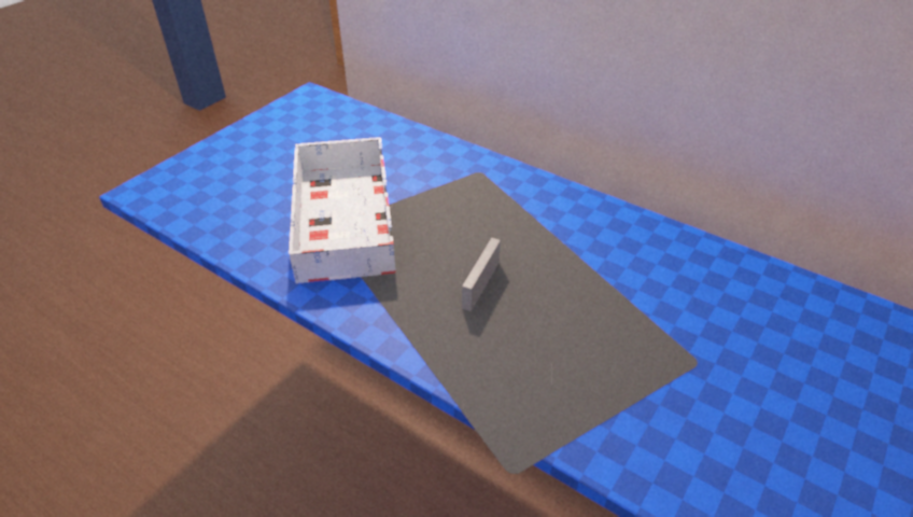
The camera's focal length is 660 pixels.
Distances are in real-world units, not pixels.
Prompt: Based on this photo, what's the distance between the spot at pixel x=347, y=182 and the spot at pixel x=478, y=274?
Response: roughly 421 mm

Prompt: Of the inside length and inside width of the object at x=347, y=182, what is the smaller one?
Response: roughly 165 mm

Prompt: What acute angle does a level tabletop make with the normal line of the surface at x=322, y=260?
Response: roughly 0°

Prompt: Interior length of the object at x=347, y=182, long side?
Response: roughly 331 mm

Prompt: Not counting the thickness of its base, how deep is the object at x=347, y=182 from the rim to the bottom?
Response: roughly 64 mm

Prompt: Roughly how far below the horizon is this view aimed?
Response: roughly 42°

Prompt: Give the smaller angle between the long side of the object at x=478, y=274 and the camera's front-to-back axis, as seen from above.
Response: roughly 24°

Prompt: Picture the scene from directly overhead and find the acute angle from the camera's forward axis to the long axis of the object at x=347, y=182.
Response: roughly 8°

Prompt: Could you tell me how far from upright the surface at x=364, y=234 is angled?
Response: roughly 90°

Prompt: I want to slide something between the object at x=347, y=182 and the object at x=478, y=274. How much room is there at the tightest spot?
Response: roughly 141 mm

